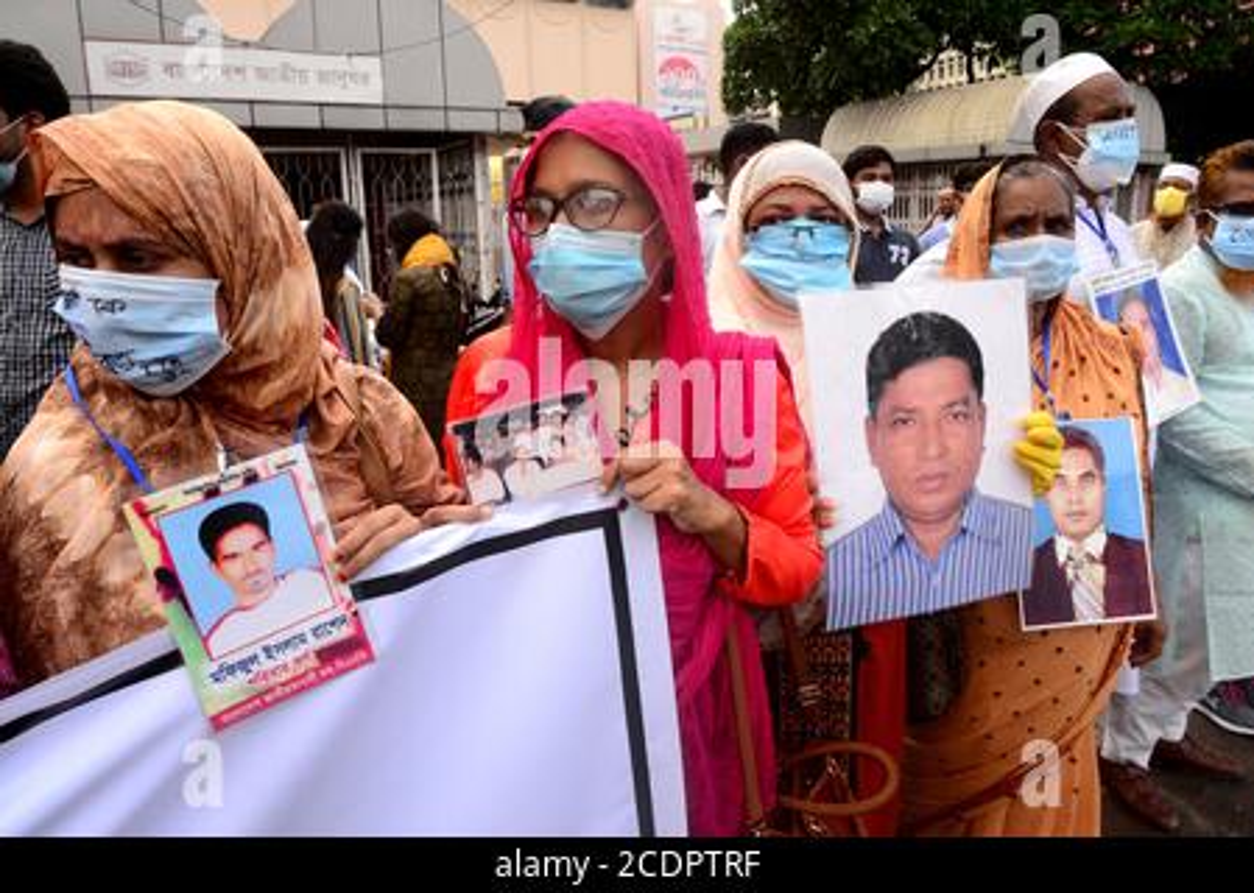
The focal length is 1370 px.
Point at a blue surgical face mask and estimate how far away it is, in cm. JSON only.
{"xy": [146, 325], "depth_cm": 130.2}
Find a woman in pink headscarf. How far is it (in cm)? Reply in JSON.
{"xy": [666, 428], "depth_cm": 145.3}
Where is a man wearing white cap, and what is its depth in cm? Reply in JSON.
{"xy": [1085, 149], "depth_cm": 263.2}
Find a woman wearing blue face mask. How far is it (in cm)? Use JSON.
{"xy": [766, 299], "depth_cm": 195.6}
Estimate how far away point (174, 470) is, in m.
1.337
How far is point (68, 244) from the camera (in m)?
1.310
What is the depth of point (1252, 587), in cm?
236.8
